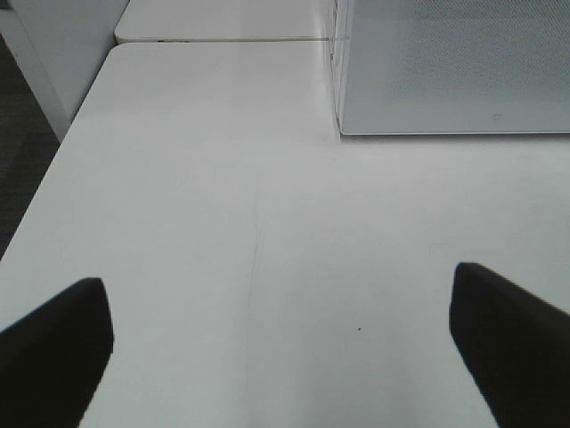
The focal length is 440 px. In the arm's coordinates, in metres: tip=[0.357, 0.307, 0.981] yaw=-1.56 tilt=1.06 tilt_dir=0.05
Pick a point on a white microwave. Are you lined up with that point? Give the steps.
White microwave: pixel (422, 66)
Going straight down, the gripper lands: below the image
Gap right in the image ≈ 0.138 m
Gap up in the image ≈ 0.342 m
Image right, in the arm's axes = (cos(yaw), sin(yaw)) = (cos(-1.56), sin(-1.56)) = (0.011, -1.000)
Image up, in the arm's axes = (-sin(yaw), cos(yaw)) = (1.000, 0.011)
Move = gap right × image right + gap up × image up = 0.138 × (0.011, -1.000) + 0.342 × (1.000, 0.011) = (0.344, -0.134) m
Target = tip + move = (0.357, 0.307) + (0.344, -0.134) = (0.701, 0.173) m
Length of the move = √(0.344² + (-0.134)²) = 0.369 m
Lined up (within 0.02 m)? 0.369 ≥ 0.02, so no
